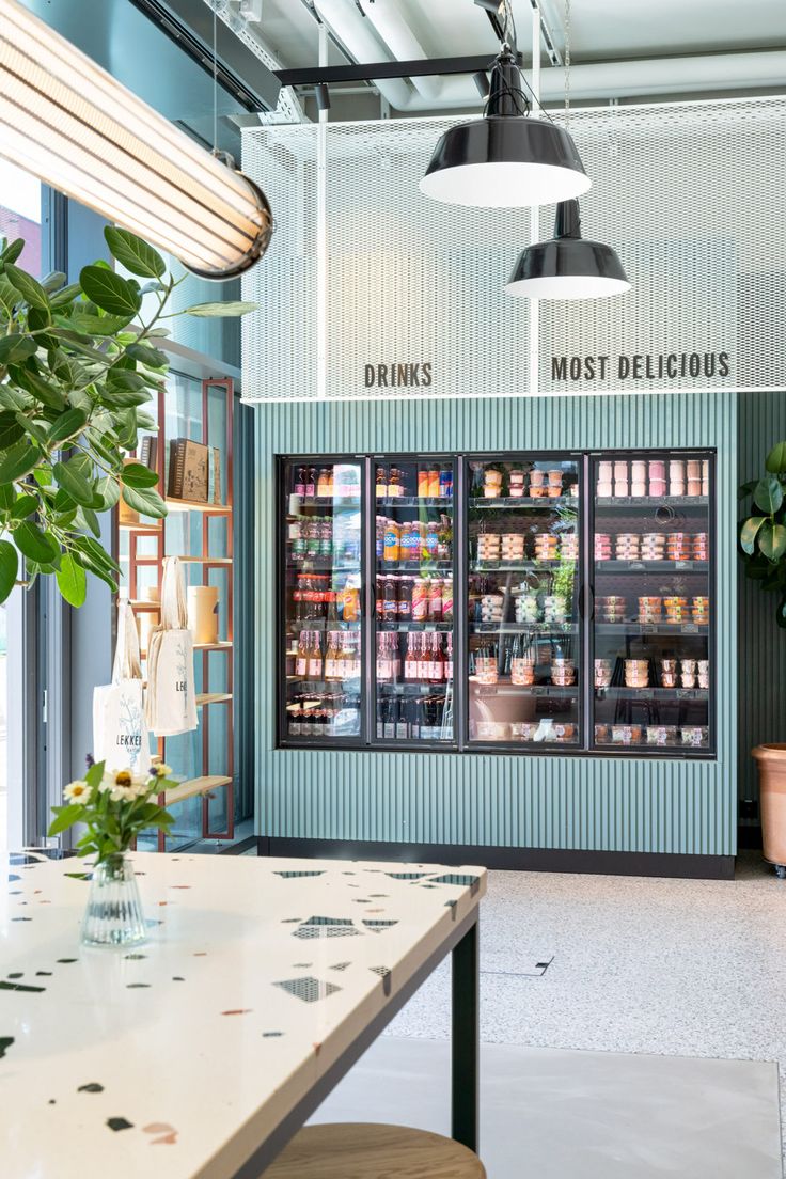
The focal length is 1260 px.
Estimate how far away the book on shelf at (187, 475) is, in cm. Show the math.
Edge pixels: (189, 440), (186, 502)
Physical span ≈ 29.8 cm
Span in the image = √((189 − 186)² + (502 − 440)²) = 62 px
Depth = focal length × physical span ÷ span in the image = 1260 × 29.8 ÷ 62 = 605.6 cm
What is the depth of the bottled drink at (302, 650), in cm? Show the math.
Edge pixels: (304, 629), (300, 676)
Physical span ≈ 26.6 cm
Span in the image = √((304 − 300)² + (676 − 629)²) = 47 px
Depth = focal length × physical span ÷ span in the image = 1260 × 26.6 ÷ 47 = 713.1 cm
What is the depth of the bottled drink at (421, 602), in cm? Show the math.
Edge pixels: (420, 578), (419, 621)
Physical span ≈ 24.0 cm
Span in the image = √((420 − 419)² + (621 − 578)²) = 43 px
Depth = focal length × physical span ÷ span in the image = 1260 × 24.0 ÷ 43 = 703.3 cm
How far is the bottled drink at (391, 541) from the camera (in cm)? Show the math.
Edge pixels: (392, 520), (391, 561)
Physical span ≈ 22.8 cm
Span in the image = √((392 − 391)² + (561 − 520)²) = 41 px
Depth = focal length × physical span ÷ span in the image = 1260 × 22.8 ÷ 41 = 700.7 cm
